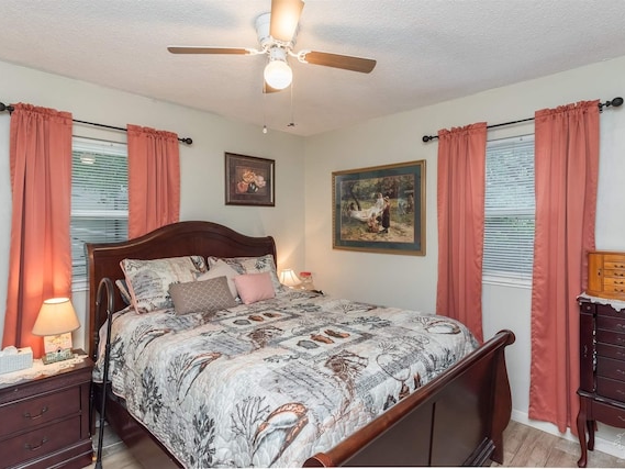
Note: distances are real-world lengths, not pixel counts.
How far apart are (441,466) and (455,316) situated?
1558mm

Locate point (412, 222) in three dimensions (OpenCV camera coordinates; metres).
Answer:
(0.99, -0.12, 3.49)

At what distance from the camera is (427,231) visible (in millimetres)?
3383

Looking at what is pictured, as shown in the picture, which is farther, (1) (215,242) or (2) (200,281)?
(1) (215,242)

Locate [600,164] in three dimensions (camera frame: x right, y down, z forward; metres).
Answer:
(2.01, -0.49, 2.43)

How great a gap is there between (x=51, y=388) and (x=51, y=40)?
83.9 inches

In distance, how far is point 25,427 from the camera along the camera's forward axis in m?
2.18

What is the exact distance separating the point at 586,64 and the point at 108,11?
3.05 metres

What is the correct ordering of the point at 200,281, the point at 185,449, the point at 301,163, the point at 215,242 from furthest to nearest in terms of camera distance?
the point at 301,163 > the point at 215,242 > the point at 200,281 > the point at 185,449

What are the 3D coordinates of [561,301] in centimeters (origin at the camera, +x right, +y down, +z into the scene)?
(179, 48, 250)

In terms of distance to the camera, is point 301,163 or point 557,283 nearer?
point 557,283

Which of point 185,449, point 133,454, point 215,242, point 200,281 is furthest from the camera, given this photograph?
point 215,242

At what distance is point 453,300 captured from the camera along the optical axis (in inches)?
125

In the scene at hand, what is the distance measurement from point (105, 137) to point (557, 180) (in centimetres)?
353

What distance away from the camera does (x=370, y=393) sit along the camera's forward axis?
5.01 feet

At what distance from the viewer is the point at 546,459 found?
2337mm

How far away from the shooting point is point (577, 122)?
96.8 inches

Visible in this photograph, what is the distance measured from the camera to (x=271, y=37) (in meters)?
1.86

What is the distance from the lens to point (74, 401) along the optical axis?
7.71 ft

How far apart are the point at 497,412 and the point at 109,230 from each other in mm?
3189

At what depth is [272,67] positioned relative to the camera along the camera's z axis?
171 centimetres

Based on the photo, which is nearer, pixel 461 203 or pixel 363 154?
pixel 461 203

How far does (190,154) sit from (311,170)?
1546 mm
